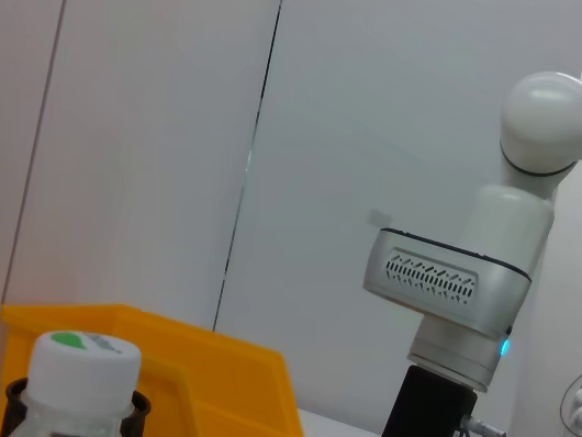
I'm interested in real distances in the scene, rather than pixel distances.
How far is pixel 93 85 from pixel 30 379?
0.45 meters

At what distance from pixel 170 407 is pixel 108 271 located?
0.884ft

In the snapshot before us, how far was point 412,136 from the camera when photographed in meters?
0.87

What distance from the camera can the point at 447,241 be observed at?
84.9cm

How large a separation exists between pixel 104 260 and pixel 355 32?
1.514 feet

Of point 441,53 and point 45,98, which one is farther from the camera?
point 441,53

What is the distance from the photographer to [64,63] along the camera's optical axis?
1.876ft

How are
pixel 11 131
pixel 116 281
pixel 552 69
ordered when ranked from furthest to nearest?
pixel 552 69 > pixel 116 281 > pixel 11 131

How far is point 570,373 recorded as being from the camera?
2.18 metres

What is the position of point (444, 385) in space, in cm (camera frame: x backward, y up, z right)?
(-47.1, -11.7, 10.7)

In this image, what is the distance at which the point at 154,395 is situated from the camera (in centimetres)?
44.7

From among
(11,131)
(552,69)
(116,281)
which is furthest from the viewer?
(552,69)

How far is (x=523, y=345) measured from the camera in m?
0.82

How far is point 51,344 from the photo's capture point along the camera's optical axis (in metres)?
0.20

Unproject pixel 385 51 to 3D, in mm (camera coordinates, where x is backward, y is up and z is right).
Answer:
(-887, 220, 124)

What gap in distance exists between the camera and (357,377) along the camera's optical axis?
2.845 ft

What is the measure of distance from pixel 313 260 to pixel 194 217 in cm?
17.5

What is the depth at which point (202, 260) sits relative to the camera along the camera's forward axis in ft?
2.83

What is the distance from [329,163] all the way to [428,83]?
16.1cm

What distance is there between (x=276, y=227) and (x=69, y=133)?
1.240ft

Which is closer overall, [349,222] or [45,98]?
[45,98]

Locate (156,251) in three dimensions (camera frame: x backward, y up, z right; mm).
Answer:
(-754, -38, -153)

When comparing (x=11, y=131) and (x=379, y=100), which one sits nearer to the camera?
(x=11, y=131)
